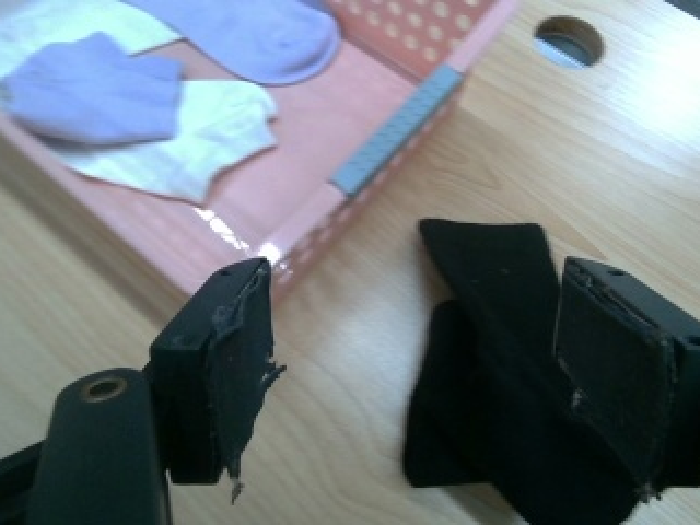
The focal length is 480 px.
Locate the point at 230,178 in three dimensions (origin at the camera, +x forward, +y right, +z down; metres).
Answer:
(0.279, -0.069, -0.049)

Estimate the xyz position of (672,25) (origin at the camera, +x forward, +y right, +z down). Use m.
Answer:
(0.328, 0.232, -0.171)

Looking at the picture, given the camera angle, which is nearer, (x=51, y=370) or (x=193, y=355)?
(x=193, y=355)

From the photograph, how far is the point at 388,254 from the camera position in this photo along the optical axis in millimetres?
265

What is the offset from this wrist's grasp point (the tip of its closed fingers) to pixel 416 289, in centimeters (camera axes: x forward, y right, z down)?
(14.5, 2.2, 0.8)

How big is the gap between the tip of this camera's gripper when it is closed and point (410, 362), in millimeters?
140

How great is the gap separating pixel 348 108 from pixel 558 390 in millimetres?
202

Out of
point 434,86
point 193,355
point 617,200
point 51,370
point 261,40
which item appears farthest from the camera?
point 261,40

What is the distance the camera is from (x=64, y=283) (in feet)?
0.85

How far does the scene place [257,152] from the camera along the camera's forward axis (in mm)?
284

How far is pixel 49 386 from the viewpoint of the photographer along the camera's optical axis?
0.24m

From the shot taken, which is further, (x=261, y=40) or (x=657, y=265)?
(x=261, y=40)

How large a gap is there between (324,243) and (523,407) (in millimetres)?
128

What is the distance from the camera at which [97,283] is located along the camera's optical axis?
10.20 inches

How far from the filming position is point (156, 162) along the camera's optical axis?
0.28 metres

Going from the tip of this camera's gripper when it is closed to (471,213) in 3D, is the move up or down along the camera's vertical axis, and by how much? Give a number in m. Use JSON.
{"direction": "up", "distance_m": 0.035}

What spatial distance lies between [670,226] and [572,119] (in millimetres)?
89

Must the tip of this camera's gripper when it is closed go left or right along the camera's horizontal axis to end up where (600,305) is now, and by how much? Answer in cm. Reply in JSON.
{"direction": "right", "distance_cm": 3.0}

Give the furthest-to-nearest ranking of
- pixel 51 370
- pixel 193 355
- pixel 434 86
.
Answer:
pixel 51 370, pixel 434 86, pixel 193 355

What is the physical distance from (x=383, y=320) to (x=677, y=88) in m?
0.26

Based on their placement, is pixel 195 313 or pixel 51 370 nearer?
pixel 195 313

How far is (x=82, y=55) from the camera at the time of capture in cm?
29.7

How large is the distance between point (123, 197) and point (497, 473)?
24.4 centimetres

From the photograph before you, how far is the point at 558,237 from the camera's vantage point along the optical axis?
268mm

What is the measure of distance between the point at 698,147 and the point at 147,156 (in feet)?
1.11

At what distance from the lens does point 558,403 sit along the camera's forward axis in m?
0.22

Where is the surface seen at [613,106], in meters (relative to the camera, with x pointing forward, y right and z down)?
(0.302, 0.173, -0.103)
